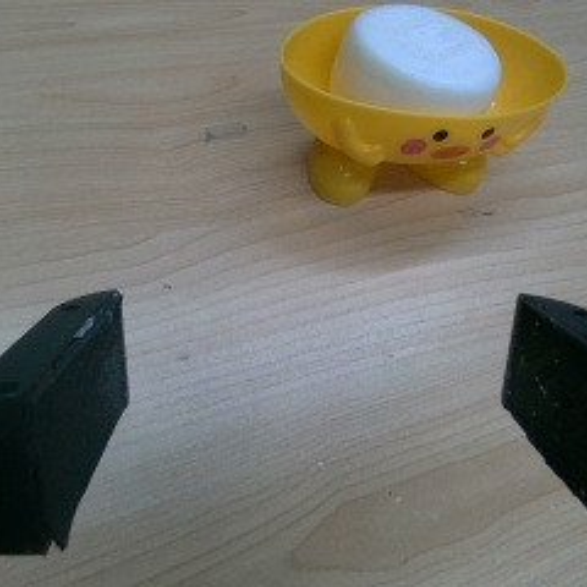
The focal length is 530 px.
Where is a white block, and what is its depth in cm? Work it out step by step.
Location: (419, 59)
Edge pixels: (343, 47), (501, 70)
Size in the image = √((501 − 343)² + (70 − 47)²) = 160 px
Actual size ≈ 6.2 cm
Distance = focal length × actual size ÷ size in the image = 530 × 6.2 ÷ 160 = 20.5 cm
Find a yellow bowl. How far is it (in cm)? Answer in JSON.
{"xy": [382, 121], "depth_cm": 19.4}
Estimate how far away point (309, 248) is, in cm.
22.4
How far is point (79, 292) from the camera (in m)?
0.197
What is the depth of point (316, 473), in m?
0.173
